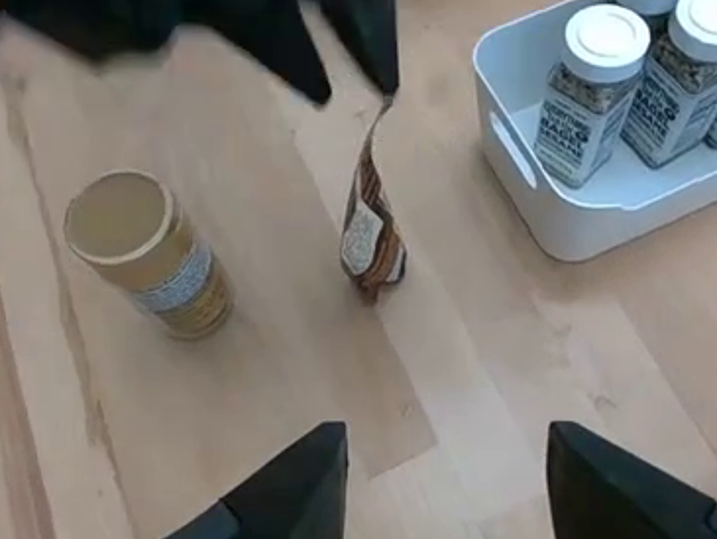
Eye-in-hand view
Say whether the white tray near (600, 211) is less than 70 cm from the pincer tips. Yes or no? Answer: yes
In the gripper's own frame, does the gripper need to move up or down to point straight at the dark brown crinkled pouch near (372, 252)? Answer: down
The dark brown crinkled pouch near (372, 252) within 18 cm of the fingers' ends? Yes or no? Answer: no
